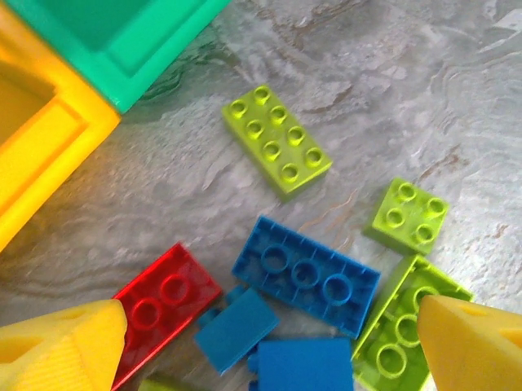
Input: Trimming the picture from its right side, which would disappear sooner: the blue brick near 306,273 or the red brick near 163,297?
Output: The blue brick
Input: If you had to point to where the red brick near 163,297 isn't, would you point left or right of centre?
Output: Right
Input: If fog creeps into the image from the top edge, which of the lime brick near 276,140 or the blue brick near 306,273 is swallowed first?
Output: The lime brick
